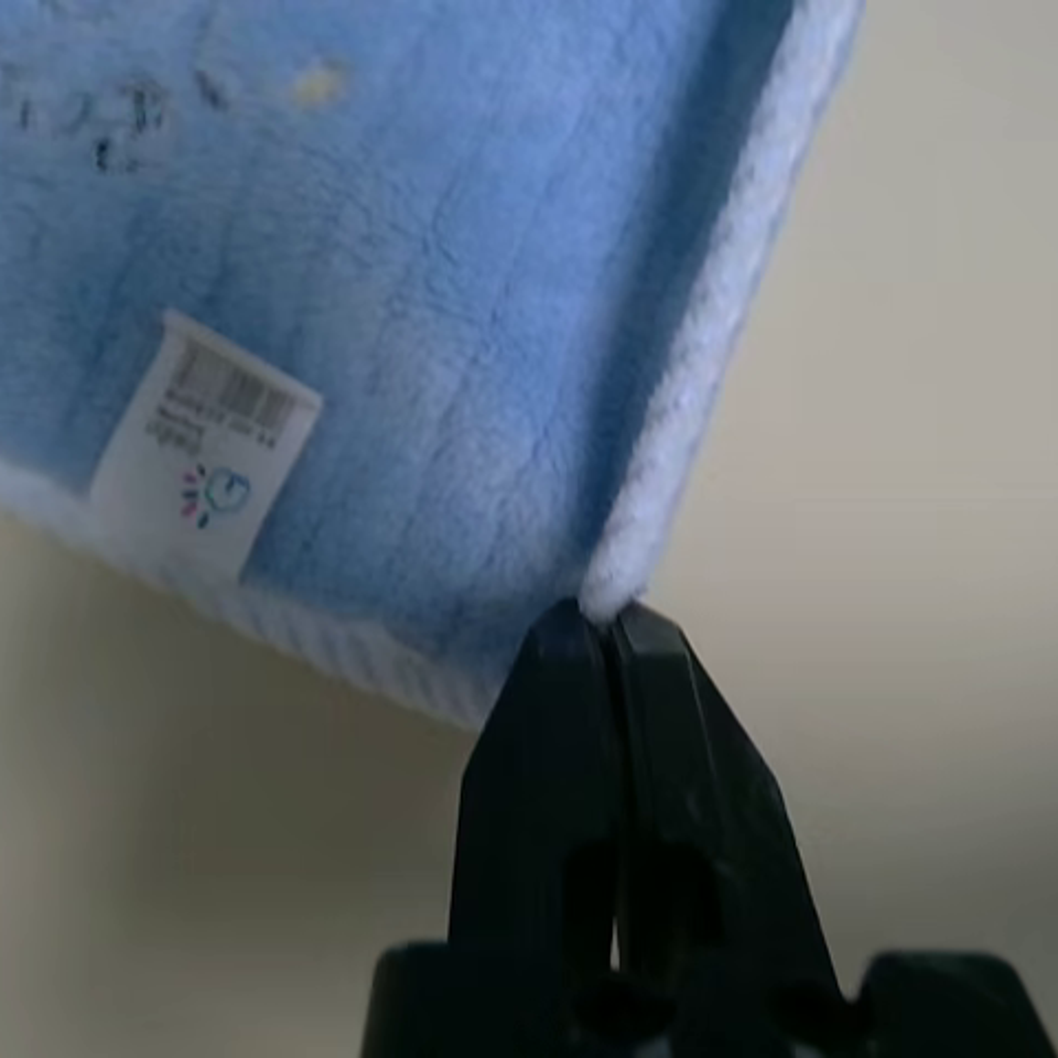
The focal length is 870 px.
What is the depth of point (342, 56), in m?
0.110
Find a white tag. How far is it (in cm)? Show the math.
Position in the image: (208, 448)
Opposite edges: (146, 558), (248, 353)
Span in pixels = √((248 − 146)² + (558 − 353)²) = 229 px
Actual span ≈ 3.0 cm
Distance = focal length × actual span / span in pixels = 870 × 3.0 / 229 = 11.4 cm
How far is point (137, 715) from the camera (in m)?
0.134
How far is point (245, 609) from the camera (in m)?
0.118
